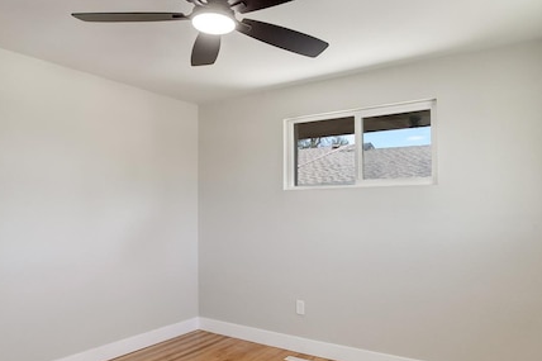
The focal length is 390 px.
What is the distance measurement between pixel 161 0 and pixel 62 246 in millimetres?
2002

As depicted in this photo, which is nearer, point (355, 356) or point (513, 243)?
point (513, 243)

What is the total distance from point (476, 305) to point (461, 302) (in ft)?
0.33

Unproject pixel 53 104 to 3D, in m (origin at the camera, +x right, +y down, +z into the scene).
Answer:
(-1.64, -0.57, 3.08)

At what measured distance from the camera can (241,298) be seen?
3813mm

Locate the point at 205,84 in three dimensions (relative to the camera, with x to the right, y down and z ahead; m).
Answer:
(-0.57, -0.84, 3.56)

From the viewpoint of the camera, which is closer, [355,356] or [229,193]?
[355,356]

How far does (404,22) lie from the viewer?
2.34 meters

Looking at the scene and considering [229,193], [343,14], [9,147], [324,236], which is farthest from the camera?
[229,193]

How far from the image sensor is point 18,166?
286 centimetres

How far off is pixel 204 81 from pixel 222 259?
174cm

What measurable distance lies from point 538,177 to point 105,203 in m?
3.28

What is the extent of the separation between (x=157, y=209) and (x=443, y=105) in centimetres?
268

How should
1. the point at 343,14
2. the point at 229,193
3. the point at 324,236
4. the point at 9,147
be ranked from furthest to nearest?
the point at 229,193 → the point at 324,236 → the point at 9,147 → the point at 343,14

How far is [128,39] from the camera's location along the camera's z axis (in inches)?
103

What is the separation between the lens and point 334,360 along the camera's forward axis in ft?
10.4

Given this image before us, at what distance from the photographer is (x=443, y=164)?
2.81 m

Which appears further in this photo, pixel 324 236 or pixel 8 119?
pixel 324 236

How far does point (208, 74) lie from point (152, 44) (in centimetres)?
65

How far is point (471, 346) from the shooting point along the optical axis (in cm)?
261

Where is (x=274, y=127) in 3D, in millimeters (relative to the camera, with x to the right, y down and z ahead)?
(36, -496, 3754)

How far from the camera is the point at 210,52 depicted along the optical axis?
2228mm

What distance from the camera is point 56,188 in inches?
120
